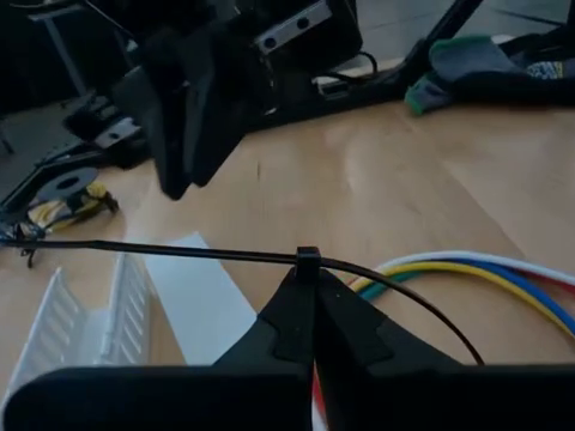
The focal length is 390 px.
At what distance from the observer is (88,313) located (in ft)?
0.933

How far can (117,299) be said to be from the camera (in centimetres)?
22.3

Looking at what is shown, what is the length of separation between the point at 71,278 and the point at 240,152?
0.232 metres

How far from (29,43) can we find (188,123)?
4.685 m

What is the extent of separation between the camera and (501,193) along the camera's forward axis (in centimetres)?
30.1

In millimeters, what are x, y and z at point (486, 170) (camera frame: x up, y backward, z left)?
(38, -330, -168)

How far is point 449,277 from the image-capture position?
244 mm

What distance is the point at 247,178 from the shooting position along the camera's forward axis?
1.345 ft

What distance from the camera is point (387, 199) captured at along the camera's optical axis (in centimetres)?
32.8

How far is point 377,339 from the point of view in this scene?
6.7cm

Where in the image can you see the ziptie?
[170, 250]

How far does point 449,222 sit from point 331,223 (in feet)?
0.291

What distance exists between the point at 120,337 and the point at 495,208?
267 mm

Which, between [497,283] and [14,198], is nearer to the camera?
[497,283]

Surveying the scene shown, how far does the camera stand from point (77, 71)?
2.368m

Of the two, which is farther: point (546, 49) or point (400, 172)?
point (546, 49)

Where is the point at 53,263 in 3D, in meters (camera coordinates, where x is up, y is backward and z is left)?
(-0.045, -0.354, 0.218)

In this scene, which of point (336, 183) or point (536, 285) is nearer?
point (536, 285)
